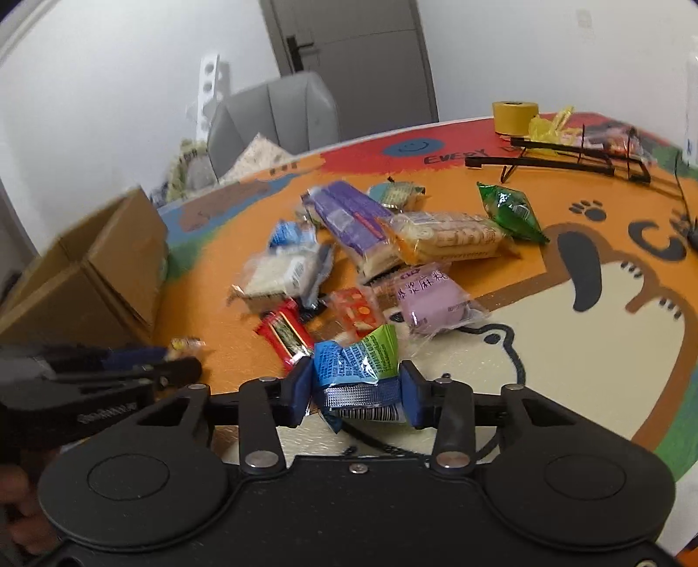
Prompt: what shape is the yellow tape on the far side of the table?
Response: a short, round cylinder

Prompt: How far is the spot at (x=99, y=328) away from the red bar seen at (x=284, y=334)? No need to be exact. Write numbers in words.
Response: Sixteen centimetres.

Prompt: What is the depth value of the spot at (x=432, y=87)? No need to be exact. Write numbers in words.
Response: One hundred seventy-two centimetres.

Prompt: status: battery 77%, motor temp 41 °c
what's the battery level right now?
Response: 77%

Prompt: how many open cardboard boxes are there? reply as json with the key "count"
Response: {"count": 1}

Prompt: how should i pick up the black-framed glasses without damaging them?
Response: gently by the frame, don't squeeze the lenses

